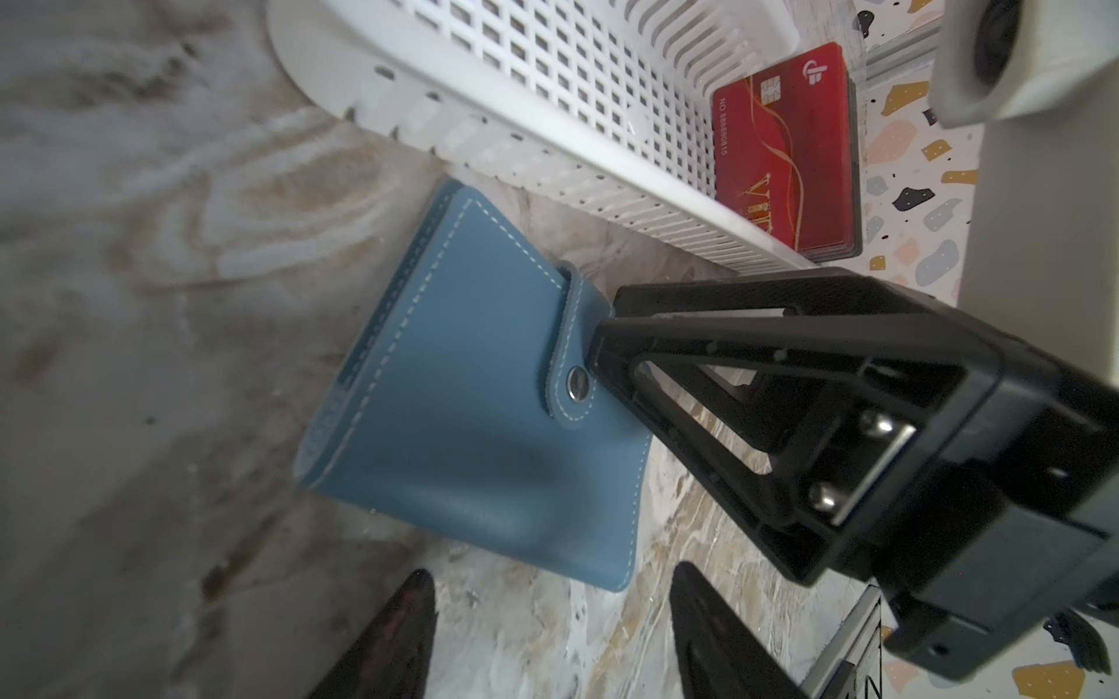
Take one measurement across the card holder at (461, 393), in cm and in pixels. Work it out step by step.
Actual size ≈ 7.2 cm
Opposite edges: (455, 539), (551, 262)
Size in the image = √((551 − 455)² + (539 − 262)²) = 293 px
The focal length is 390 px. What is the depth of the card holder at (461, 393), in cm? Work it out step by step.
Distance from the camera = focal length × actual size ÷ size in the image = 390 × 7.2 ÷ 293 = 9.6 cm
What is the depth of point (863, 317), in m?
0.094
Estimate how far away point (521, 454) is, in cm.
10.3
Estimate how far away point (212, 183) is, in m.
0.073
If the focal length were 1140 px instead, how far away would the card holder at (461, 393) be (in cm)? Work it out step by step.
Distance from the camera = focal length × actual size ÷ size in the image = 1140 × 7.2 ÷ 293 = 28.0 cm
